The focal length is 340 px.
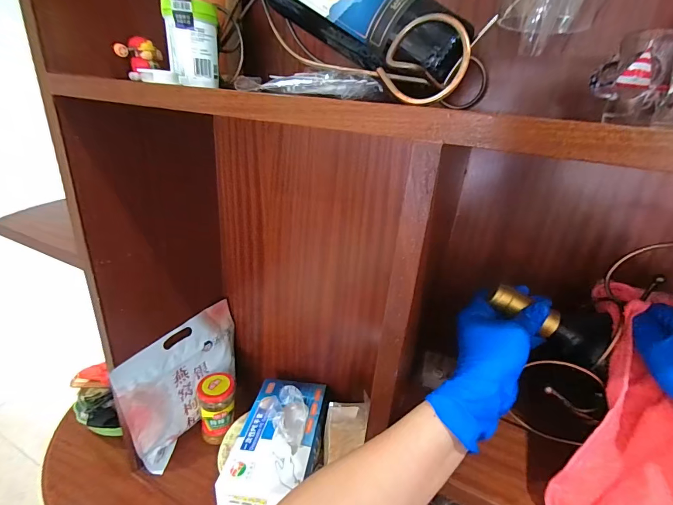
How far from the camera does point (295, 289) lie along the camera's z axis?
613 millimetres

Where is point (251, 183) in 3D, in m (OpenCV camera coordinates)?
(-0.143, -0.116, 0.579)

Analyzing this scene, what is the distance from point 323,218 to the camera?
1.769ft

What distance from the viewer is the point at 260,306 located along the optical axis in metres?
0.67

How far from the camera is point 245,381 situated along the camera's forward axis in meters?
0.74

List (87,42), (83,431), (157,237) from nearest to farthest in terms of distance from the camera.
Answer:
1. (87,42)
2. (157,237)
3. (83,431)

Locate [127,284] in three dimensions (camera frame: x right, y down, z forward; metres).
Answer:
(-0.300, 0.045, 0.495)

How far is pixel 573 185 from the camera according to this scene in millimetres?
389

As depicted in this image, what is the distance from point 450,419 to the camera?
0.895ft

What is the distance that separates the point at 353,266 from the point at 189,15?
371mm

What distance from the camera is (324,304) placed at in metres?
0.59

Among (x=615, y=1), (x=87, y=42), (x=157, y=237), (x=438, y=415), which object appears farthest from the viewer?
(x=157, y=237)

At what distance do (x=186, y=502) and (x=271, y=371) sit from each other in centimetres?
25.5

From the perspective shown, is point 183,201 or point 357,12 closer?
point 357,12

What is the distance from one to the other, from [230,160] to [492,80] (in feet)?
1.32

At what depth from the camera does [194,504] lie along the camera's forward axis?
0.61m

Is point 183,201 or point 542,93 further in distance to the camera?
point 183,201

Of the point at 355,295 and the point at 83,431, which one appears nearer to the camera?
the point at 355,295

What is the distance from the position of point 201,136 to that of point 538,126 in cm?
51.3

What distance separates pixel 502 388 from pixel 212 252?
52.2 centimetres

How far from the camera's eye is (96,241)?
1.442 feet

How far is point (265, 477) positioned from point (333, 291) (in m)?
0.29

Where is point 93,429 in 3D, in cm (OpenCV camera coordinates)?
(-44.8, 32.6, 63.4)
